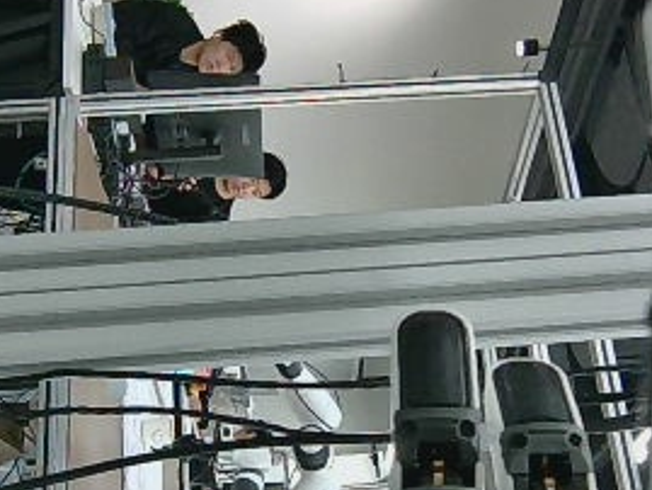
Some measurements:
(1) Tell me the distance from the camera to pixel (502, 449).
(A) 320 mm
(B) 101 mm
(C) 218 mm
(D) 149 mm
Solution: (A)
(2) camera to pixel (420, 462) distance pls
(A) 58 mm
(B) 256 mm
(C) 95 mm
(D) 156 mm
Solution: (B)
(3) Straight-line distance, pixel (517, 255) to pixel (420, 462)?
(A) 54 mm
(B) 117 mm
(C) 256 mm
Solution: (C)
